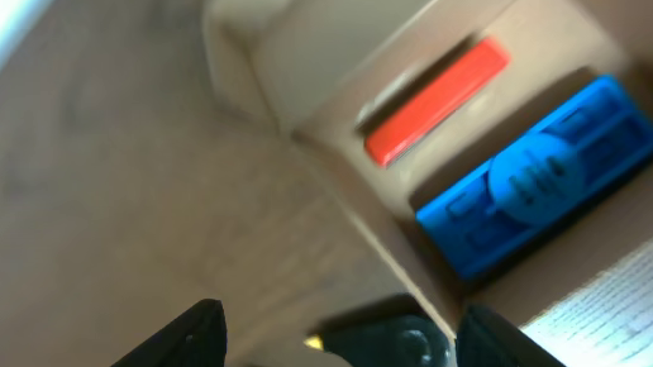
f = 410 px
On which side, left or right, of the fingers is the blue package @ (594, 138)?
right

How far must the end effector travel sideways and vertically to aim directly at the red marker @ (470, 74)?
right 7.9 cm; up 2.0 cm

I need the approach-axis distance from the fingertips to the blue package @ (594, 138).
15.2 cm

fingertips to the red marker, forward component along the gripper's pointing direction only?
17.3 cm

